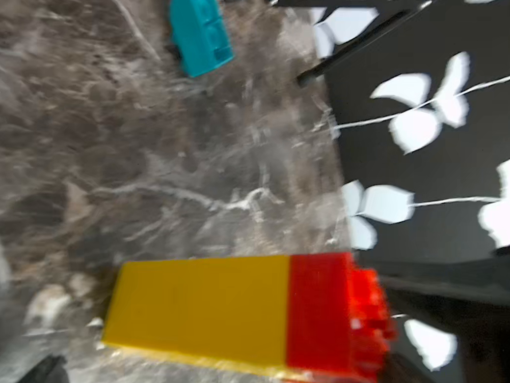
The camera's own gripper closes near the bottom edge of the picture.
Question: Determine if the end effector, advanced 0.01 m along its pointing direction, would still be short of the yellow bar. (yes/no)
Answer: yes

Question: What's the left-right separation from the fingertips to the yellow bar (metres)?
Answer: 0.007 m left

